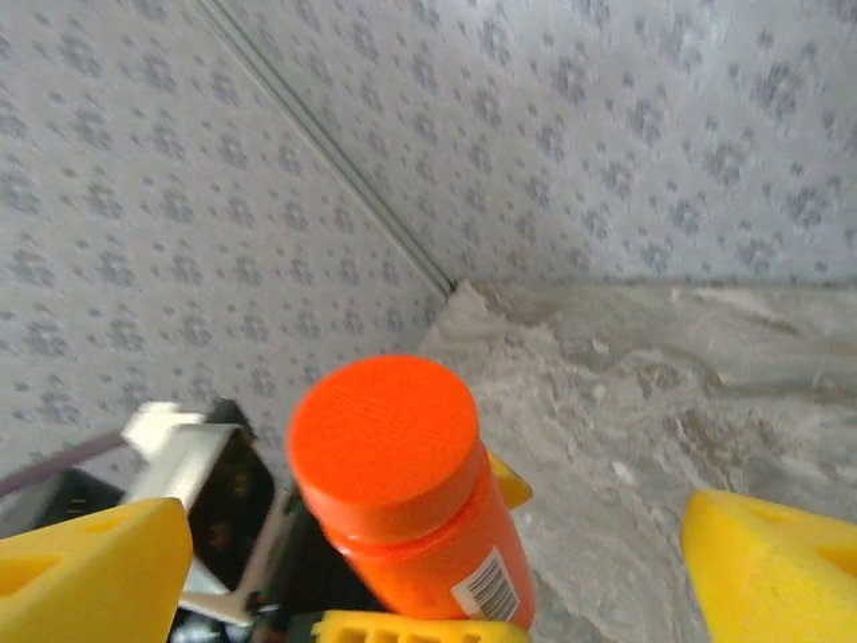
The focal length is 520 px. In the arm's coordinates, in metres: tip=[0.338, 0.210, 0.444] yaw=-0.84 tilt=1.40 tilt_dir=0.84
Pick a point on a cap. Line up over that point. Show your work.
Cap: pixel (384, 429)
Where the gripper would land: below the image
Offset right in the image: about -0.021 m
Offset up in the image: about 0.039 m
Image right, in the arm's axes = (cos(yaw), sin(yaw)) = (cos(-0.84), sin(-0.84)) = (0.667, -0.745)
Image up, in the arm's axes = (-sin(yaw), cos(yaw)) = (0.745, 0.667)
Move = offset right * image right + offset up * image up = -0.021 * (0.667, -0.745) + 0.039 * (0.745, 0.667) = (0.015, 0.042) m
New position = tip + move = (0.338, 0.210) + (0.015, 0.042) = (0.353, 0.252) m
Distance to move = sqrt(0.015^2 + 0.042^2) = 0.045 m
Lined up before moving (within 0.02 m)? 0.045 >= 0.02, so no
